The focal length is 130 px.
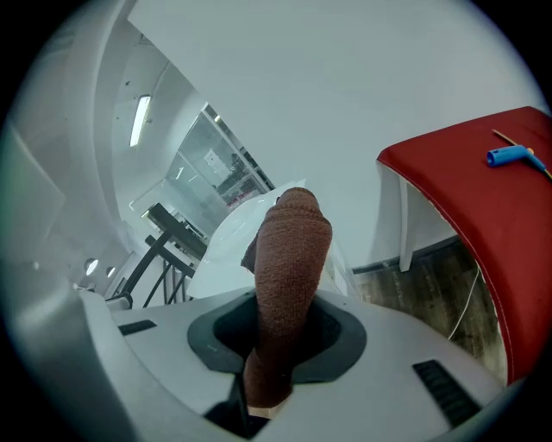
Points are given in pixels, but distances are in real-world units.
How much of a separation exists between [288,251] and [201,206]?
4302 mm

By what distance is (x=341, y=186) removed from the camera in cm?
42.6

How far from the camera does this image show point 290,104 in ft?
0.965

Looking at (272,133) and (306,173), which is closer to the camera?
(272,133)

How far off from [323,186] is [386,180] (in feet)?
0.754

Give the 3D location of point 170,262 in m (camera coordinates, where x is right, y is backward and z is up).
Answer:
(-1.061, -1.019, -0.377)

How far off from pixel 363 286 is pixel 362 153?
30.89 inches

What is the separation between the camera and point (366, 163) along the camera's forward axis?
1.160ft

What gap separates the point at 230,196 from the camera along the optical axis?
310.6 cm

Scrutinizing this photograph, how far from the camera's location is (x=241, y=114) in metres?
0.331

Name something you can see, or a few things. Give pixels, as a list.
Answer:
- brown cloth (289, 277)

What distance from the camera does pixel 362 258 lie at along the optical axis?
0.658 meters

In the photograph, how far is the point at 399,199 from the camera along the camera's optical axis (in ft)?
1.262

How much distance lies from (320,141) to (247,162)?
7.861 feet

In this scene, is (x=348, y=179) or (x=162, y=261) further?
(x=162, y=261)

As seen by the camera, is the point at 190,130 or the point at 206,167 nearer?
the point at 190,130

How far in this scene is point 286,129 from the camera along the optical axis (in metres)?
0.346

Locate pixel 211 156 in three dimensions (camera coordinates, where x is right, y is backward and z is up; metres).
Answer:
(-1.464, -2.445, 1.436)
